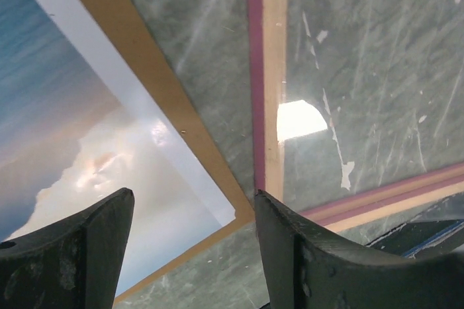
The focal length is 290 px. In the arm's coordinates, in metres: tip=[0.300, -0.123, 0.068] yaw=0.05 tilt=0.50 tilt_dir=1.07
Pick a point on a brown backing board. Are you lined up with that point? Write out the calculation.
Brown backing board: at (114, 13)
Where the gripper would land: (173, 150)
Error right in the picture ≈ -0.030 m
Error up in the picture ≈ 0.085 m
Picture right, in the arm's axes = (cos(yaw), sin(yaw)) = (cos(0.05), sin(0.05)) = (0.999, 0.050)
Picture up, in the arm's axes = (-sin(yaw), cos(yaw)) = (-0.050, 0.999)
Move = error right * picture right + error up * picture up = -0.030 * (0.999, 0.050) + 0.085 * (-0.050, 0.999) = (-0.034, 0.083) m
Target = tip + move = (0.300, -0.123) + (-0.034, 0.083) = (0.266, -0.040) m
Length of the move = sqrt((-0.034)^2 + 0.083^2) = 0.090 m
Lined up (within 0.02 m)? 0.090 >= 0.02, so no
